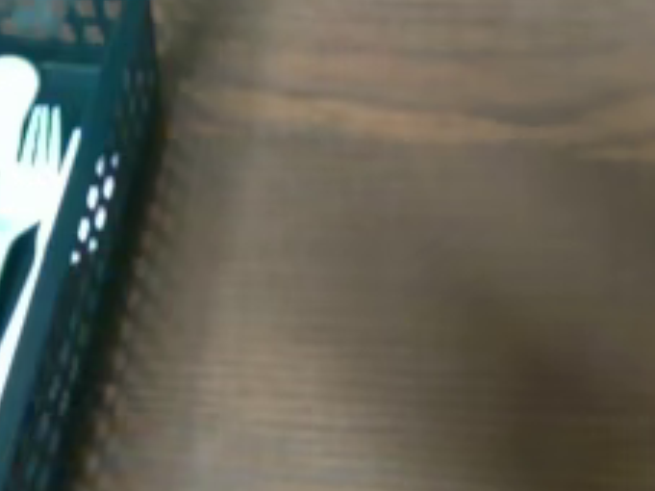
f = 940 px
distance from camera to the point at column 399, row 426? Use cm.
The depth is 33.2 centimeters.
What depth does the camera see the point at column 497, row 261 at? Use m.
Roughly 0.358 meters.
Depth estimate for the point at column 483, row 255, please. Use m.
The depth is 0.360 meters.
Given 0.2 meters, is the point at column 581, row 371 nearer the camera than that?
no
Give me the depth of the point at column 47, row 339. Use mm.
Approximately 264 millimeters.
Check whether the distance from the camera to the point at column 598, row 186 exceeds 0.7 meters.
no
